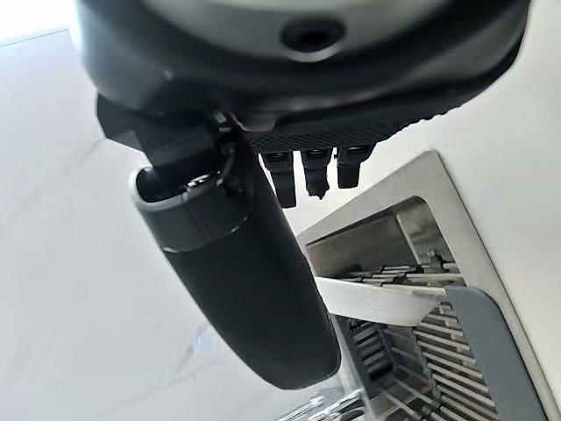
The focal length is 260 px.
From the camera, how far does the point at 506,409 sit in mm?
164

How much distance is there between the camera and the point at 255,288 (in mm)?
70

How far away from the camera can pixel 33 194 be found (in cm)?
57.6

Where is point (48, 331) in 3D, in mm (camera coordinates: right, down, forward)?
(-467, 227, 532)

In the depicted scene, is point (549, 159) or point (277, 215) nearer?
point (277, 215)

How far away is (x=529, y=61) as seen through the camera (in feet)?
0.336

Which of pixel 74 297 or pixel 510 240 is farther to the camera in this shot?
pixel 74 297

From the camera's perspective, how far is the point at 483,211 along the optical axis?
0.142 m

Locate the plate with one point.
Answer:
(378, 299)

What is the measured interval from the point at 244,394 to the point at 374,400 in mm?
271

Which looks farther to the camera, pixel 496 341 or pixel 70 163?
pixel 70 163

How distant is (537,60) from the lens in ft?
0.328

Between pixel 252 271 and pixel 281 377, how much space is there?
0.043 metres

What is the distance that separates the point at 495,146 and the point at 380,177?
0.293 feet

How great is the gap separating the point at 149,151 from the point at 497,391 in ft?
0.765

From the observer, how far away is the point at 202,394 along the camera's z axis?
0.552 m

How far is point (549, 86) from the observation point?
99 millimetres

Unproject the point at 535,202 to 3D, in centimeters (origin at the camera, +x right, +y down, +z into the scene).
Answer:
(11.3, -0.7, 11.7)
